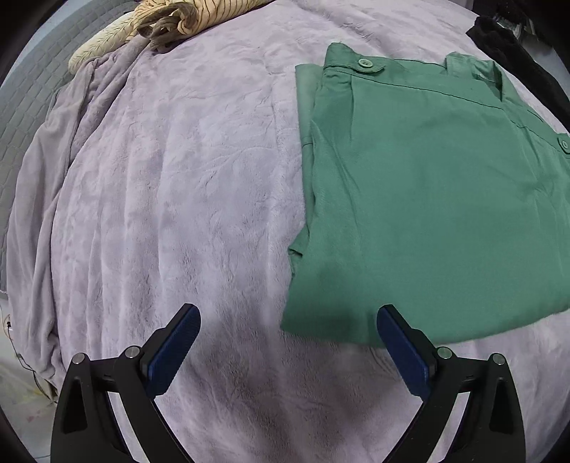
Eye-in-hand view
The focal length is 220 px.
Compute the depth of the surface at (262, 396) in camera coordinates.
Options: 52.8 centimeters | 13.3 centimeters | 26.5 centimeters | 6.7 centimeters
13.3 centimeters
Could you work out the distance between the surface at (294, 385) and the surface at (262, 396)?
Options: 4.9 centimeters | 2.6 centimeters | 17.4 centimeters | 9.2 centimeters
2.6 centimeters
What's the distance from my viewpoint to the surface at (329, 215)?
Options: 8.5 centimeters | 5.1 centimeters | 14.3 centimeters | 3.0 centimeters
14.3 centimeters
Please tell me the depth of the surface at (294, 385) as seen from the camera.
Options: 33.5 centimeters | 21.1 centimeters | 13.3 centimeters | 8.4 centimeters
13.3 centimeters
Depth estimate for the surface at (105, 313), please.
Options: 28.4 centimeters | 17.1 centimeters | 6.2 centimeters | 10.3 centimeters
17.1 centimeters
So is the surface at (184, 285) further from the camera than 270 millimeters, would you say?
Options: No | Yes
No
